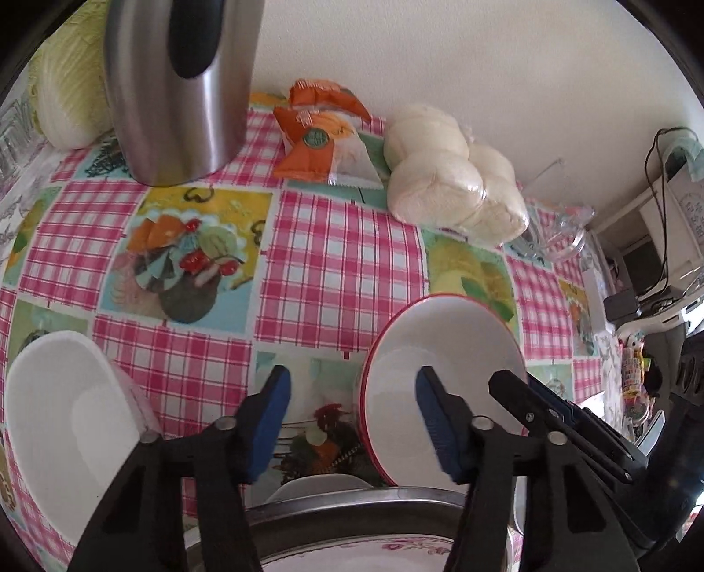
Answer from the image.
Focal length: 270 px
**Measure the straight-line distance from the spot at pixel (498, 389) to the spot at pixel (408, 417).
Options: 5.0 inches | 10.0 inches | 2.5 inches**
2.5 inches

**What distance separates the spot at pixel (408, 417) from the camera?
Options: 12.5 inches | 6.7 inches | 3.6 inches**
6.7 inches

**The spot at pixel (513, 287) is it farther from camera than the spot at pixel (316, 151)?
Options: Yes | No**
Yes

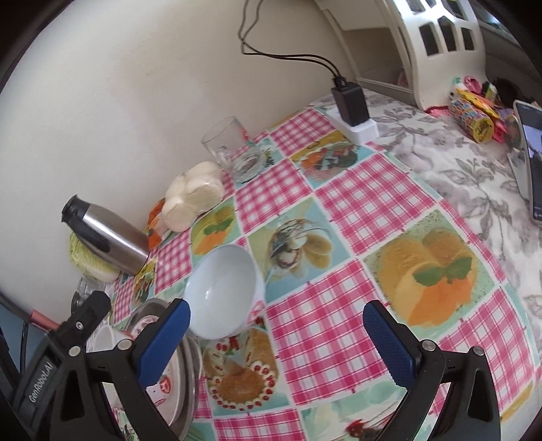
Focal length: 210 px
**Measure the straight-line distance from the spot at pixel (399, 112) to the spot at pixel (402, 312).
Options: 14.0 inches | 6.7 inches**
14.0 inches

**What distance separates the spot at pixel (208, 109) from the camera?
Options: 33.8 inches | 17.2 inches**
17.2 inches

**The spot at pixel (402, 312) is it farther from camera than the spot at pixel (292, 83)?
Options: Yes | No**
No

